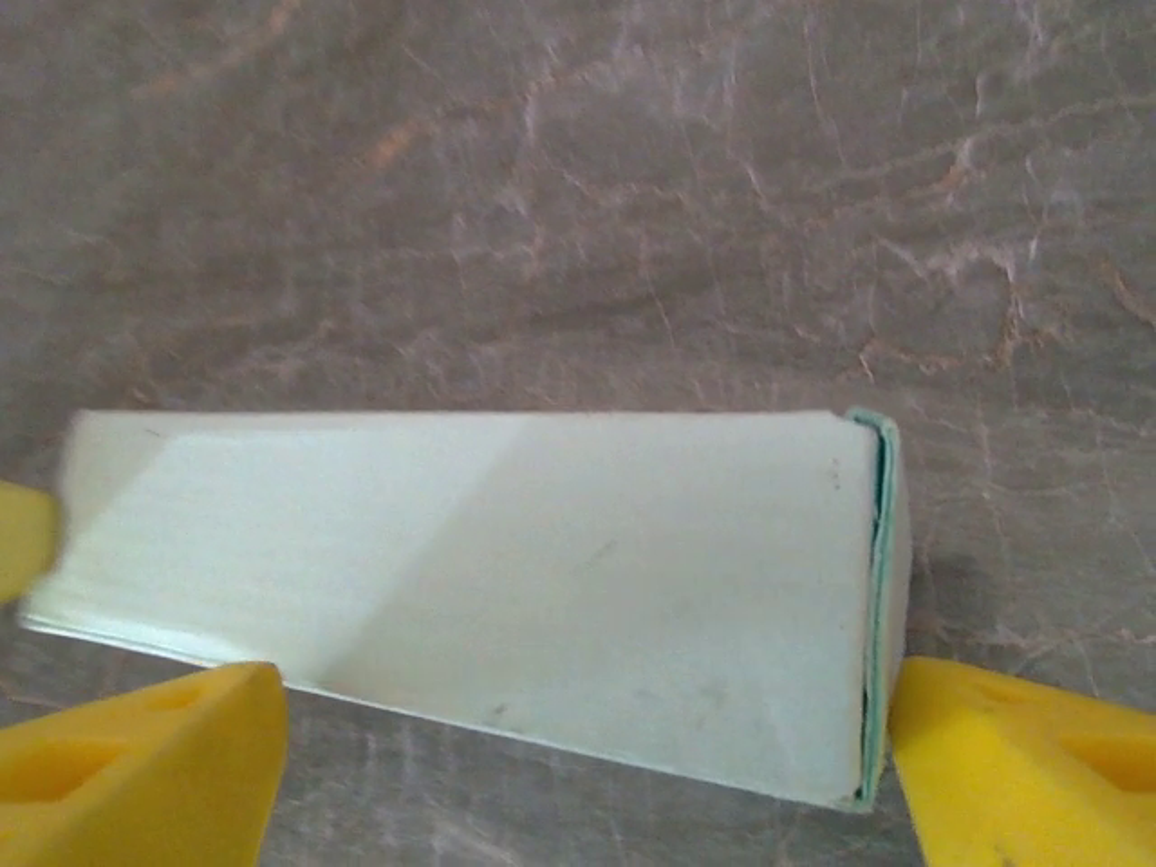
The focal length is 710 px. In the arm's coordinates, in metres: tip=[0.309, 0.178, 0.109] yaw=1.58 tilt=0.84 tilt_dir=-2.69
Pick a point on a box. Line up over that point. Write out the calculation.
Box: at (490, 578)
Where the gripper would land: (588, 693)
Offset right in the image ≈ -0.007 m
Offset up in the image ≈ 0.014 m
Image right, in the arm's axes = (cos(yaw), sin(yaw)) = (cos(1.58), sin(1.58)) = (-0.009, 1.000)
Image up, in the arm's axes = (-sin(yaw), cos(yaw)) = (-1.000, -0.009)
Move = offset right * image right + offset up * image up = -0.007 * (-0.009, 1.000) + 0.014 * (-1.000, -0.009) = (-0.014, -0.007) m
Goal = tip + move = (0.309, 0.178) + (-0.014, -0.007) = (0.295, 0.171) m
Length of the move = sqrt((-0.014)^2 + (-0.007)^2) = 0.016 m
Lined up before the move (within 0.02 m)? 0.016 < 0.02, so yes
